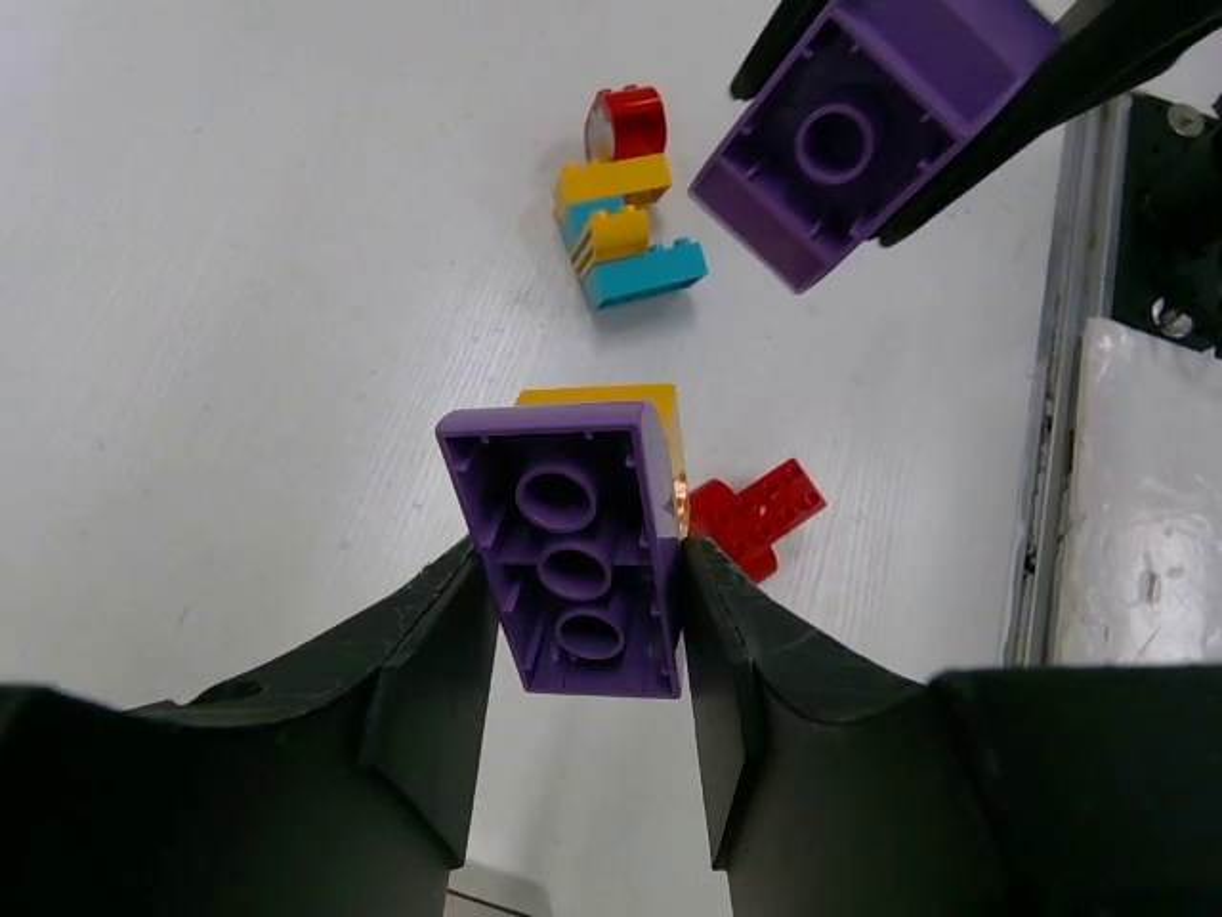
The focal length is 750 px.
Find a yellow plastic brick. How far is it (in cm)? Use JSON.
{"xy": [613, 237], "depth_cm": 39.6}
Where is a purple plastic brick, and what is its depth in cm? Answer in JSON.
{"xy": [888, 85], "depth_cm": 12.3}
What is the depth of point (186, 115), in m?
0.433
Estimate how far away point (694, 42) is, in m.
0.506
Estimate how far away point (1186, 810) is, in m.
0.030
